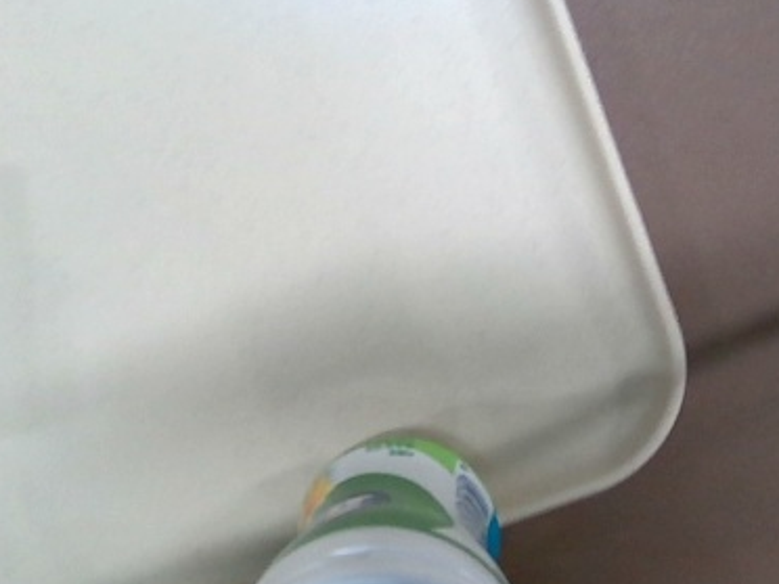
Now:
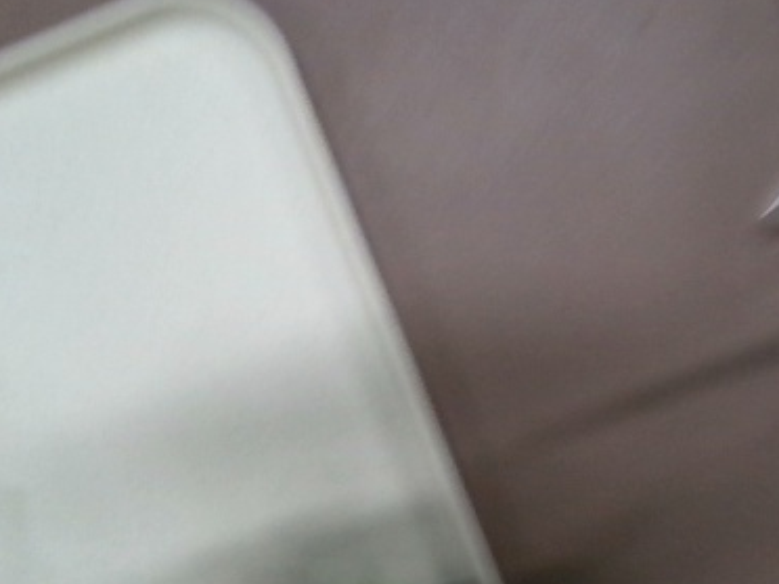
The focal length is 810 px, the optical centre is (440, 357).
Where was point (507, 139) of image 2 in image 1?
out of view
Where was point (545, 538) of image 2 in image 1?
[715, 221]
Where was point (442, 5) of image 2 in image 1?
out of view
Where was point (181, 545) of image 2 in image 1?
[231, 238]
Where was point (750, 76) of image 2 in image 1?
out of view
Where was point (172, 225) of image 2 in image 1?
out of view
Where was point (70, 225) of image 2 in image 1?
out of view
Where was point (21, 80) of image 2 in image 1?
out of view
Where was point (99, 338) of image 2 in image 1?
out of view
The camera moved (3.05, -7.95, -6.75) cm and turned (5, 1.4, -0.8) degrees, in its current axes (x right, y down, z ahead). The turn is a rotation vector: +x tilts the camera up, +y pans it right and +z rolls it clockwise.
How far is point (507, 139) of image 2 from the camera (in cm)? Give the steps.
Match in image 1: out of view, so can't triangulate
Estimated depth: about 26.2 cm
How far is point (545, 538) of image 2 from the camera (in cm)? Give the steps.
Match in image 1: (715, 221)
Lens distortion: small
With the camera's turn undone = (715, 221) rotated by (-5, -1.4, 0.8) degrees = (692, 297)
Shift in y = 297 - 538 = -241 px
Pixels from centre = 297 - 357 = -60 px
Depth = (focal length * move down - pixels from centre * move ahead) / shift = (810 * (-7.95) - (-60) * (-6.75)) / (-241) = (-6439.5 - 405) / (-241) = -6844.5 / (-241) = 28.4 cm
